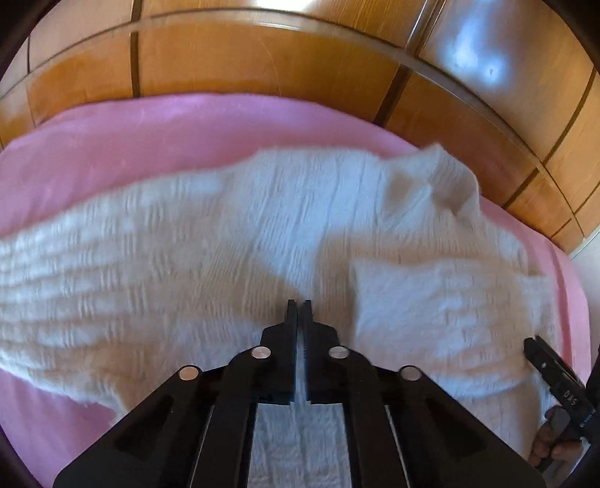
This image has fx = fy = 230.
[INFO] point <325, 187> distance from viewpoint: 15cm
[INFO] distance from camera to point <287, 363>: 8cm
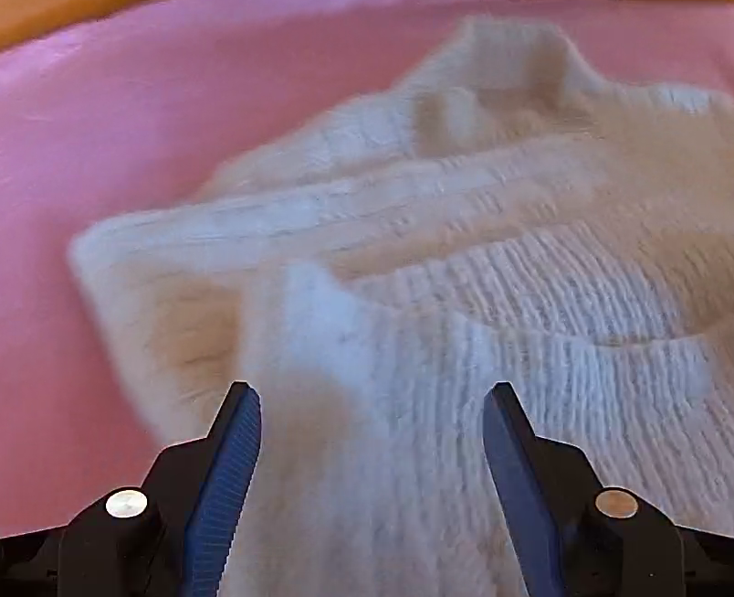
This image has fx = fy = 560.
[INFO] point <662, 580> distance from viewpoint: 6cm
[INFO] distance from camera to point <115, 302>: 20cm
